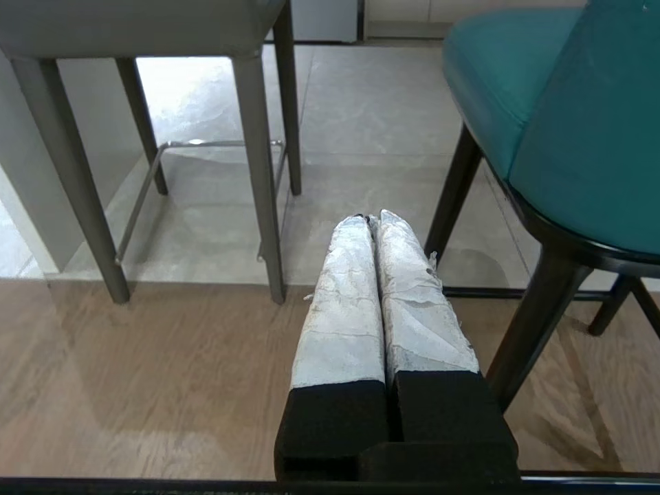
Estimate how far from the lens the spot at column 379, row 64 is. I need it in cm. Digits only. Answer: 215.8
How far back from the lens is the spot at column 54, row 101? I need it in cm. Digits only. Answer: 71.5
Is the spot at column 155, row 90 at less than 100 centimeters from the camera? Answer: No
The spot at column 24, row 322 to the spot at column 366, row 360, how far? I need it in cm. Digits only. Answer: 112.9
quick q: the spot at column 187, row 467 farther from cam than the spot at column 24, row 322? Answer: No
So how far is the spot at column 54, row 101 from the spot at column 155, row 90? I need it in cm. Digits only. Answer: 133.2
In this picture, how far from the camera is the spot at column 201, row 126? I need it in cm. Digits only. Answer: 169.2
